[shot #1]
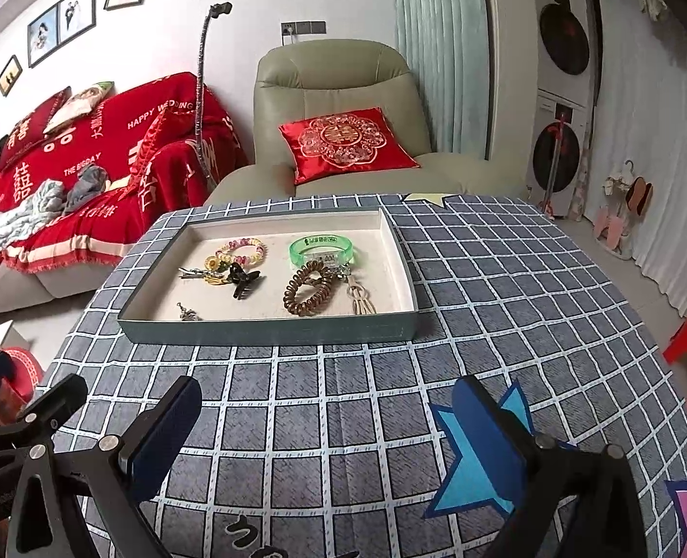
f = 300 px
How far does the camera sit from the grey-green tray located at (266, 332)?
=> 0.243 m.
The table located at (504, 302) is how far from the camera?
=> 0.294 m.
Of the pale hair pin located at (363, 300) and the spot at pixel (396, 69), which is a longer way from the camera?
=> The spot at pixel (396, 69).
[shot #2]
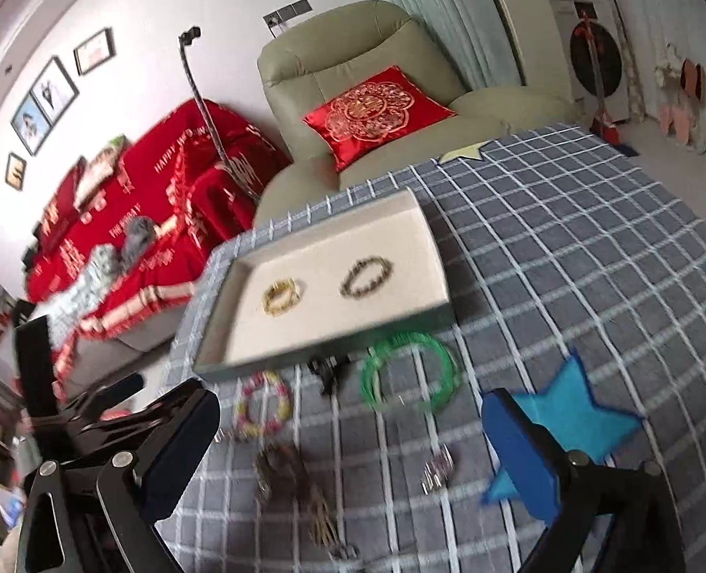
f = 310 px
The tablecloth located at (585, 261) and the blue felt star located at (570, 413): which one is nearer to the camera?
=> The blue felt star.
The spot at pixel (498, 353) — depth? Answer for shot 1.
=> 0.241 m.
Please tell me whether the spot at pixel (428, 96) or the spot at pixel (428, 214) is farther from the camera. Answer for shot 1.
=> The spot at pixel (428, 96).
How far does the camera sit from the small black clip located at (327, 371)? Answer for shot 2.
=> 0.269 m.
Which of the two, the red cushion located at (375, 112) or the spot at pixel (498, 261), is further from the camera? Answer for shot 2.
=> The red cushion located at (375, 112).
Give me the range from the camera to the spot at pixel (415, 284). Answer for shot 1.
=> 0.325 m.
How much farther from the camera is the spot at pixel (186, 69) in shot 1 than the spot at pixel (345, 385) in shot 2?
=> 0.982 m.
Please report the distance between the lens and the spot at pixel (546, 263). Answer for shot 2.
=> 0.261 m.
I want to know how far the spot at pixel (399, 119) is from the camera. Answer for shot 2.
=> 0.867 m.
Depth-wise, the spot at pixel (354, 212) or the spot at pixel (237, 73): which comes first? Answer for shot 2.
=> The spot at pixel (354, 212).
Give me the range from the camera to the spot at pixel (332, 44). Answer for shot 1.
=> 1.065 m.
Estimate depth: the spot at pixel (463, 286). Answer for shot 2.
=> 0.288 m.
